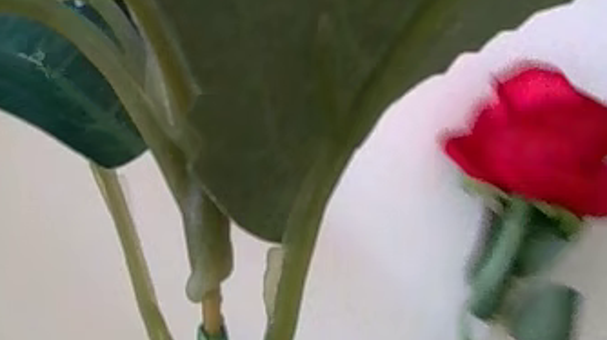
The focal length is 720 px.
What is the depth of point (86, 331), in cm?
34.9
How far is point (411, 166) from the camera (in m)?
0.377
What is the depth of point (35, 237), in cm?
34.9
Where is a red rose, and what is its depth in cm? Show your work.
Location: (535, 133)
Opposite edges: (510, 193), (597, 100)
Size in pixels = sqrt((597 - 510)^2 + (193 - 100)^2) = 127 px
Real size: about 5.9 cm
Distance = focal length * real size / size in pixels = 720 * 5.9 / 127 = 33.4 cm
